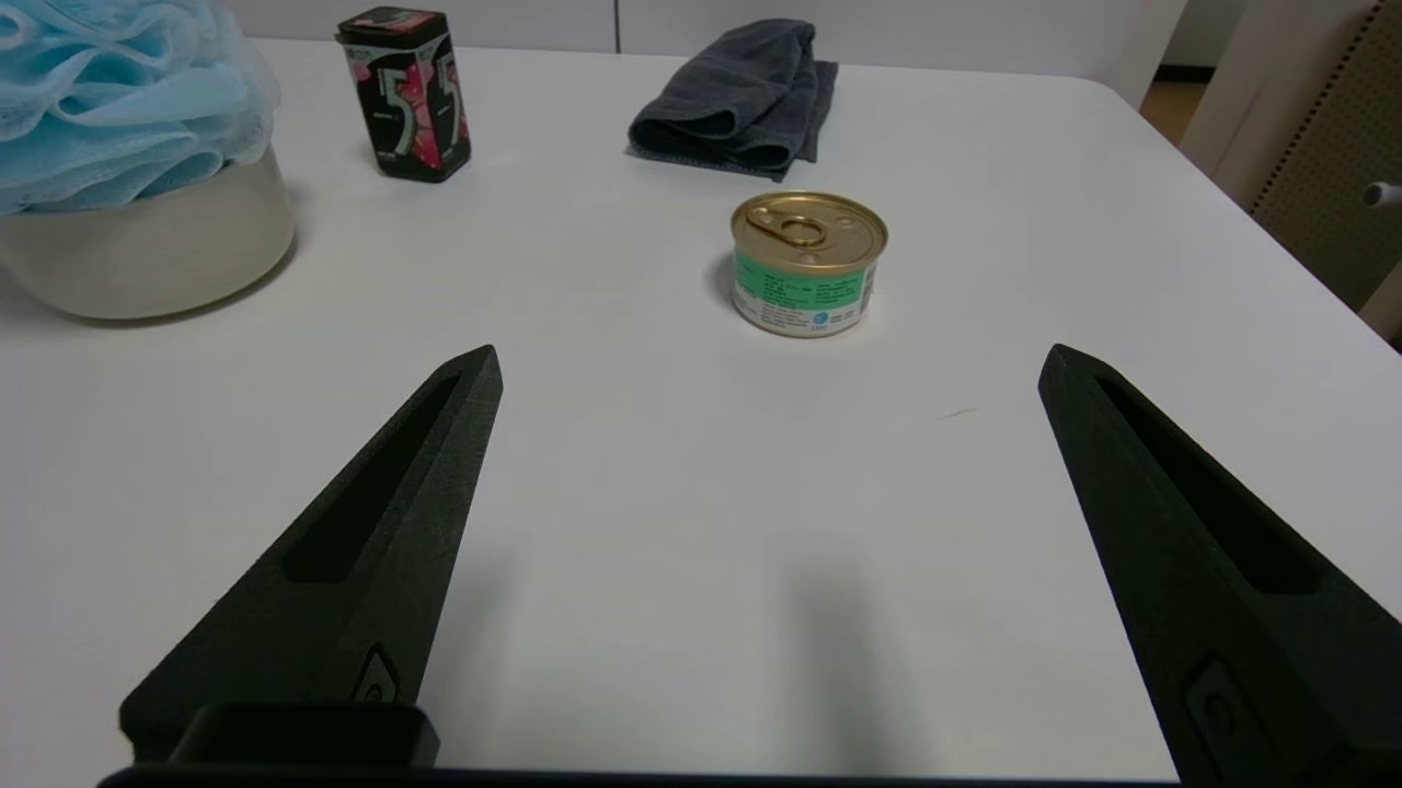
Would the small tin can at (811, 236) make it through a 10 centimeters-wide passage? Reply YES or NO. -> YES
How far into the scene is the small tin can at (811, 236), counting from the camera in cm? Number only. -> 31.0
